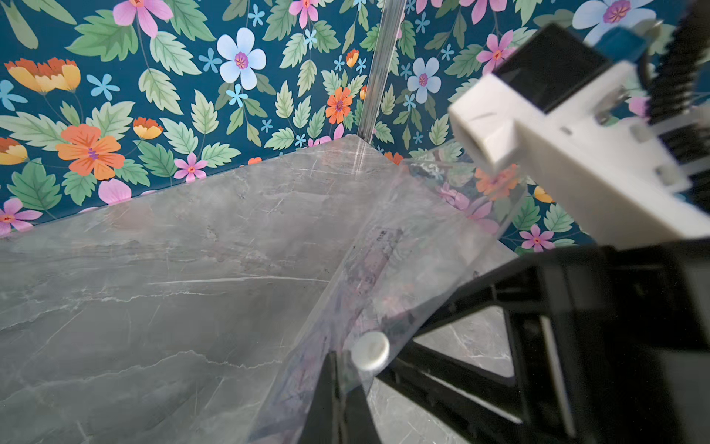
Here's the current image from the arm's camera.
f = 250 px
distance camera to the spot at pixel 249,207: 454mm
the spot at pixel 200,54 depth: 395mm
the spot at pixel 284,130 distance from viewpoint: 572mm
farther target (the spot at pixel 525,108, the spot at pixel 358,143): The spot at pixel 358,143
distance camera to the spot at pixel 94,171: 390mm
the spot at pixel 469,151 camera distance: 118mm
